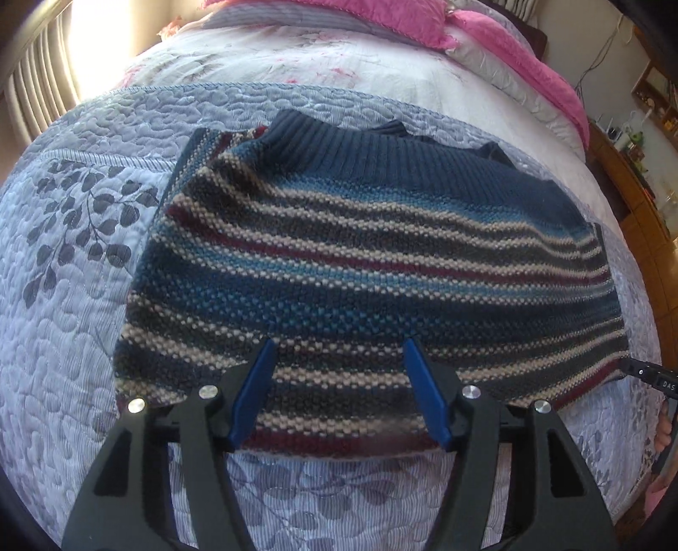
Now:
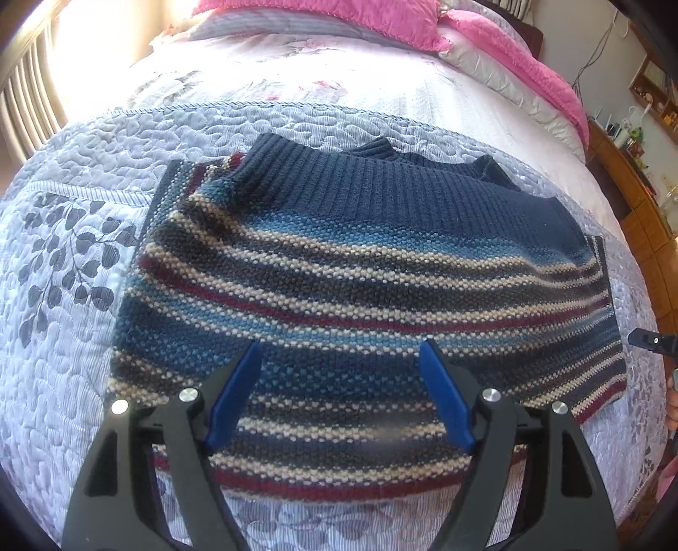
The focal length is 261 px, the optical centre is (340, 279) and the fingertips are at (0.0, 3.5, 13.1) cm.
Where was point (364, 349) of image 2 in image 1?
[394, 290]
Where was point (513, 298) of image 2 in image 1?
[520, 257]
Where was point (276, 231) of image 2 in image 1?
[302, 189]
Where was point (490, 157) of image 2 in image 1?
[495, 143]
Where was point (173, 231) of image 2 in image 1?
[202, 184]
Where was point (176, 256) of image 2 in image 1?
[204, 207]
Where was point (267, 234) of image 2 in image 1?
[292, 192]
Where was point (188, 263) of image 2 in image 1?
[215, 214]
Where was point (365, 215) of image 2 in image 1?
[382, 180]
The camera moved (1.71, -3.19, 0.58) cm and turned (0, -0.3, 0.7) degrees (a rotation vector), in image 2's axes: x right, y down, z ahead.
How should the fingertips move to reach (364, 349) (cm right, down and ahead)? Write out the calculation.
Match in image 1: (394, 290)
Lens distortion: small
Without the rotation = (394, 290) rotated by (0, 0.3, -0.7) degrees = (396, 289)
Shift in y = 289 − 349 = -60 px
Pixels from centre = 289 − 279 = 10 px
Depth = (focal length × move down − pixels from centre × move ahead) ÷ shift = (261 × (-3.19) − 10 × 0.58) ÷ (-60) = (-832.59 − 5.8) ÷ (-60) = -838.39 ÷ (-60) = 14.0 cm
Right of the camera = (x − centre x) × depth ÷ focal length = (364 − 340) × 14.0 ÷ 261 = 1.3 cm
Down from the camera = (y − centre y) × depth ÷ focal length = (349 − 279) × 14.0 ÷ 261 = 3.8 cm
Offset = (right, down, depth) − fingertips = (1.3, 3.8, 14.0) − (0.0, 3.5, 13.1) = (1.3, 0.3, 0.9) cm
Between the fingers? maybe
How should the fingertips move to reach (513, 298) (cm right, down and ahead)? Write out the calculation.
Match in image 1: (520, 257)
Lens distortion: too large to triangulate
Depth by eye ≈ 15.9 cm
Right of the camera ≈ 12.6 cm
Down from the camera ≈ 1.4 cm
Offset = (right, down, depth) − fingertips = (12.6, 1.4, 15.9) − (0.0, 3.5, 13.1) = (12.6, -2.1, 2.8) cm
Between the fingers? no
